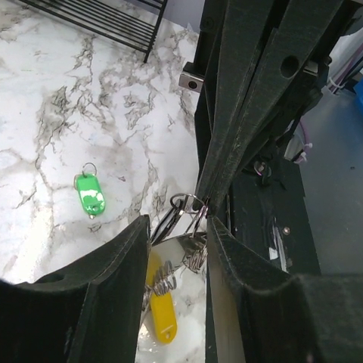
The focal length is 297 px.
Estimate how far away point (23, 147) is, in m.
0.311
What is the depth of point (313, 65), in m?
0.166
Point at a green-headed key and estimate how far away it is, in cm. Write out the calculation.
Location: (91, 195)
Edge pixels: (78, 194), (100, 187)
Size in the image = √((100 − 78)² + (194 − 187)²) = 23 px
Actual size ≈ 2.3 cm
Distance from the camera = focal length × actual size / size in the image = 297 × 2.3 / 23 = 29.7 cm
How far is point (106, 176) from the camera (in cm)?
33.3
